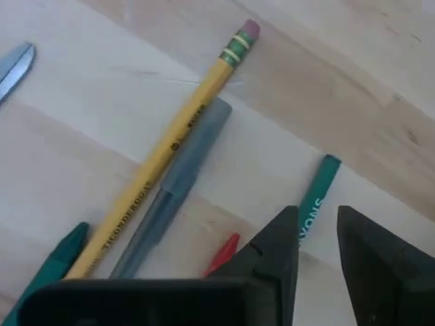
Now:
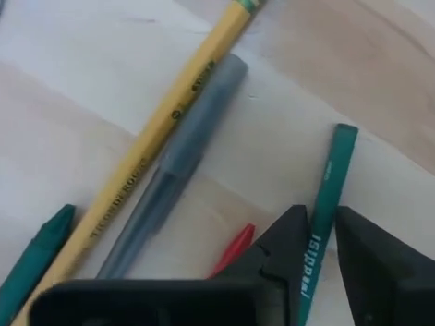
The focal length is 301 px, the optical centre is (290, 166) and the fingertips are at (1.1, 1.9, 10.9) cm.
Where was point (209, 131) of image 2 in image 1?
[201, 159]
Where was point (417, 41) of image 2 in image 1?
[362, 85]
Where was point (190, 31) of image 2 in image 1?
[183, 81]
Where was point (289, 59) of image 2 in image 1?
[263, 101]
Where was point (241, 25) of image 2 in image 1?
[226, 76]
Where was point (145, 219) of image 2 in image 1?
[149, 231]
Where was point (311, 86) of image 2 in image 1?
[281, 121]
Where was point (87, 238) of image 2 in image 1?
[99, 250]
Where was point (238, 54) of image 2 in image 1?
[223, 98]
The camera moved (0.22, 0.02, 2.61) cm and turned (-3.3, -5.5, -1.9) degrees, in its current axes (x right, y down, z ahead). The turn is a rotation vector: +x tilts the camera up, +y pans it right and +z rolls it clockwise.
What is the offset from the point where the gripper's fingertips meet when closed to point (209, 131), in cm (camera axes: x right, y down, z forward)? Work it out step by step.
Same point in image 1: (201, 159)
Lens distortion: small
Without the rotation = (201, 159) rotated by (3.3, 5.5, 1.9) degrees = (232, 140)
Shift in x = 232 - 209 = 23 px
Pixels from centre = 232 - 290 = -58 px
Depth = (focal length * move right - pixels from centre * move ahead) / shift = (301 * 0.22 - (-58) * 2.61) / 23 = (66.22 - (-151.38)) / 23 = 217.6 / 23 = 9.5 cm
Right of the camera = (x - centre x) * depth / focal length = (209 - 290) * 9.5 / 301 = -2.6 cm
Down from the camera = (y - centre y) * depth / focal length = (131 - 166) * 9.5 / 301 = -1.1 cm
From the fingertips = (right, down, depth) - fingertips = (-2.6, -1.1, 9.5) - (1.1, 1.9, 10.9) = (-3.7, -3.0, -1.4) cm
Between the fingers? no
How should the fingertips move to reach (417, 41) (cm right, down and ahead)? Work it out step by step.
Same point in image 1: (362, 85)
Lens distortion: small
Without the rotation = (362, 85) rotated by (3.3, 5.5, 1.9) degrees = (398, 66)
Shift in y = 66 - 41 = 25 px
Pixels from centre = 66 - 166 = -100 px
Depth = (focal length * move down - pixels from centre * move ahead) / shift = (301 * 0.02 - (-100) * 2.61) / 25 = (6.02 - (-261)) / 25 = 267.02 / 25 = 10.7 cm
Right of the camera = (x - centre x) * depth / focal length = (417 - 290) * 10.7 / 301 = 4.5 cm
Down from the camera = (y - centre y) * depth / focal length = (41 - 166) * 10.7 / 301 = -4.4 cm
From the fingertips = (right, down, depth) - fingertips = (4.5, -4.4, 10.7) - (1.1, 1.9, 10.9) = (3.4, -6.3, -0.2) cm
Between the fingers? no
